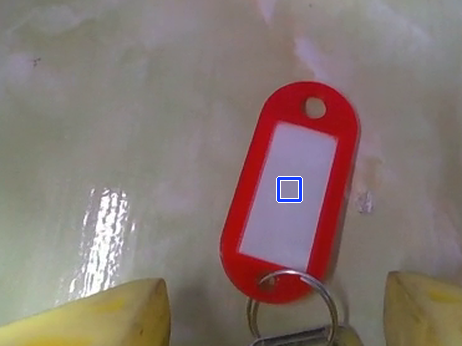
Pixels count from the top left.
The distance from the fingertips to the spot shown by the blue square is 0.021m.
